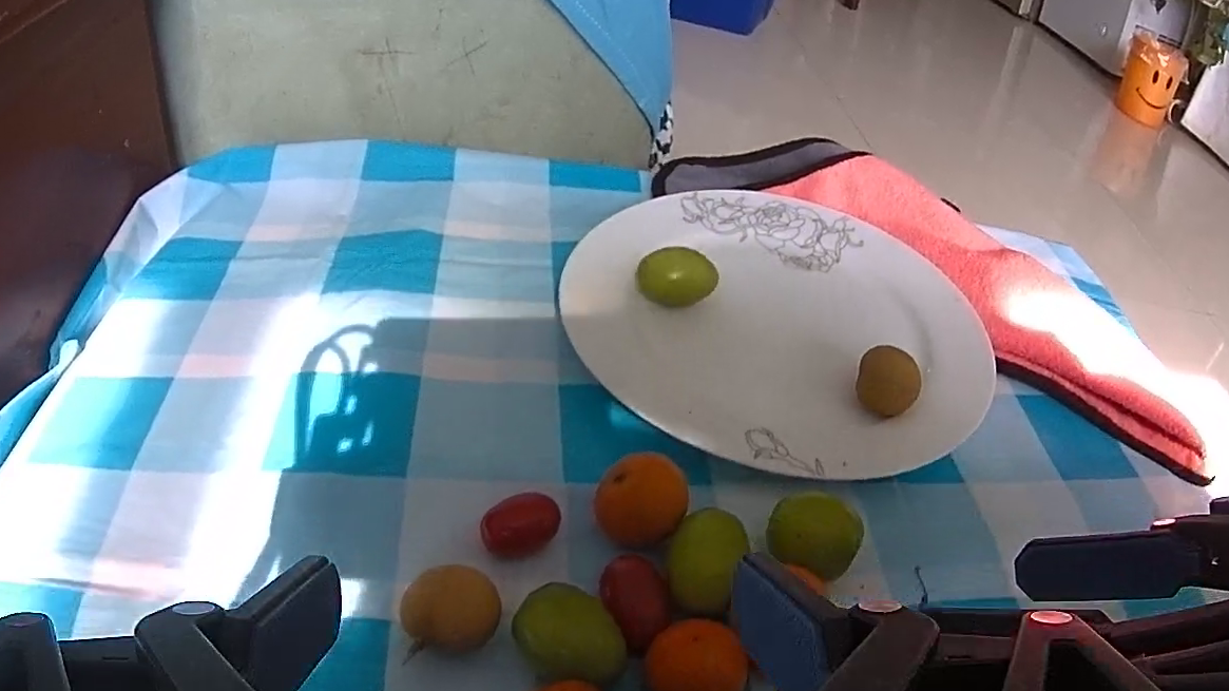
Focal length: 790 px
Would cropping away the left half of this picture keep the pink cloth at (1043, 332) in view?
yes
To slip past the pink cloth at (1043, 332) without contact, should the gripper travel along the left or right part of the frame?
left
